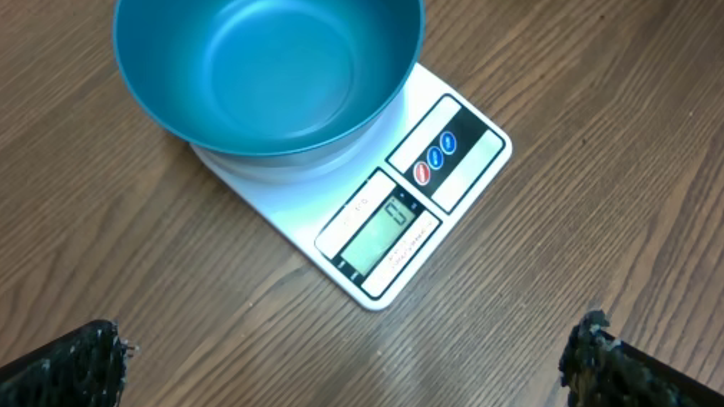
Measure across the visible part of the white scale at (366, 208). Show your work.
True size ≈ 15.1 cm
Edges: (284, 234), (429, 72)
Size in pixels = √((429 - 284)² + (234 - 72)²) = 217 px
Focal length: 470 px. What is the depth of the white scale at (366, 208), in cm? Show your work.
Depth = focal length · true size / size in pixels = 470 · 15.1 / 217 = 32.7 cm
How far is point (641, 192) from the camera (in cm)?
32.6
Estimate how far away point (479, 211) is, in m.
0.32
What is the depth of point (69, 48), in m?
0.36
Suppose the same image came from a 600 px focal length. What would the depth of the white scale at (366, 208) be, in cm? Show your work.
Depth = focal length · true size / size in pixels = 600 · 15.1 / 217 = 41.8 cm
